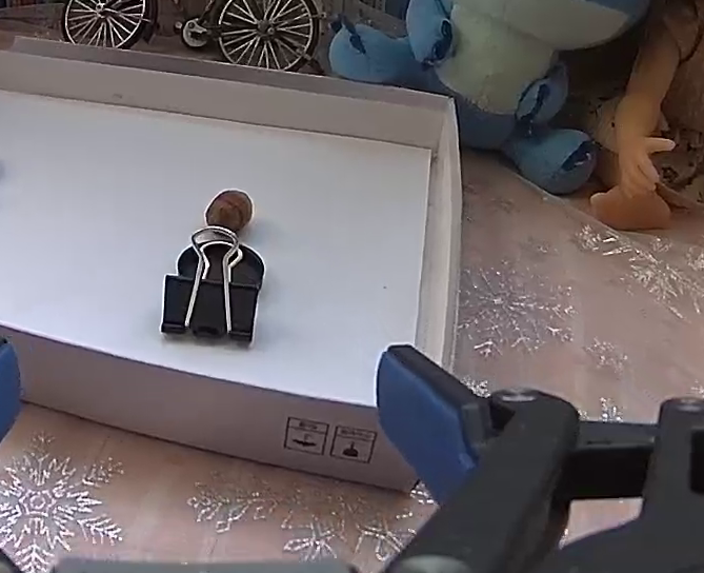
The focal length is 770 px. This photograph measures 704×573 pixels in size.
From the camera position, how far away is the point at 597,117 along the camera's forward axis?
40.9 cm

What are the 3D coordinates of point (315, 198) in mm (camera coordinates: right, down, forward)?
(-17, -41, 364)

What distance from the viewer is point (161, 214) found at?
0.34m

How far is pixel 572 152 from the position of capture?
390 millimetres

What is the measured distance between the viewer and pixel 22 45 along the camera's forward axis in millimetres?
407

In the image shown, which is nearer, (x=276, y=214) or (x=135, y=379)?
(x=135, y=379)

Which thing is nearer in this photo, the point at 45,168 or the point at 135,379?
the point at 135,379

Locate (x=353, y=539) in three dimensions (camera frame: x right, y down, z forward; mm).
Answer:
(2, 76, 227)

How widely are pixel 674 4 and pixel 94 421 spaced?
34.4 centimetres

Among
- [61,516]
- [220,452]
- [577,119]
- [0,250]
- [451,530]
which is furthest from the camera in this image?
[577,119]

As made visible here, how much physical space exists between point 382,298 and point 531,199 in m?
0.12

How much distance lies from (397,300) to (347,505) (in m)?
0.10

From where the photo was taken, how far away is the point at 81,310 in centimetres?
28.4

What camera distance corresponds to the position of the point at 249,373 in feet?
0.89

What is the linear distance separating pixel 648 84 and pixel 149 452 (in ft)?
1.03

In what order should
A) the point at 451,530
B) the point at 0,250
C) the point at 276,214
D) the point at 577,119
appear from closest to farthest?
the point at 451,530 < the point at 0,250 < the point at 276,214 < the point at 577,119

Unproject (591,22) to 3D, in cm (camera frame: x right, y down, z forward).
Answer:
(12.7, -12.8, 37.3)

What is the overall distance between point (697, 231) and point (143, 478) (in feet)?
0.97

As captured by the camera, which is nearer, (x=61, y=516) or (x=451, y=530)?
(x=451, y=530)

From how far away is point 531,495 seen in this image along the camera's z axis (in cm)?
7.7

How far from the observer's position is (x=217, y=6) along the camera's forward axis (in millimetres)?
476

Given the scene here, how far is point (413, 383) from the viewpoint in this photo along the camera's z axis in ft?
0.40

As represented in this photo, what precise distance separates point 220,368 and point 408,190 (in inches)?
5.88
